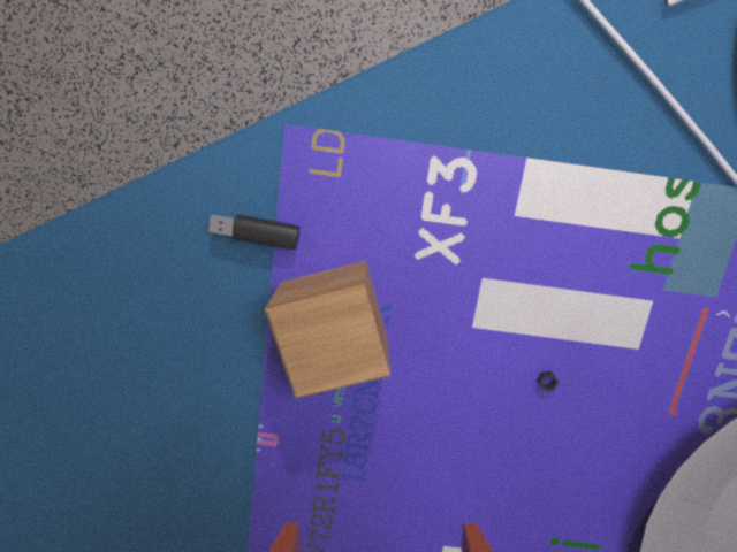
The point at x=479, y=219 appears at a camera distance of 0.26 m.
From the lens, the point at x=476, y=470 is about 0.30 m away.
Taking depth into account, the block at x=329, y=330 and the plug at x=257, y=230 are 0.06 m apart.
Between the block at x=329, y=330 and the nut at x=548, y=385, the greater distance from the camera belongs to the nut.
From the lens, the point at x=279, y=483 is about 0.30 m away.
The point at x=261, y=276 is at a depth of 0.27 m.
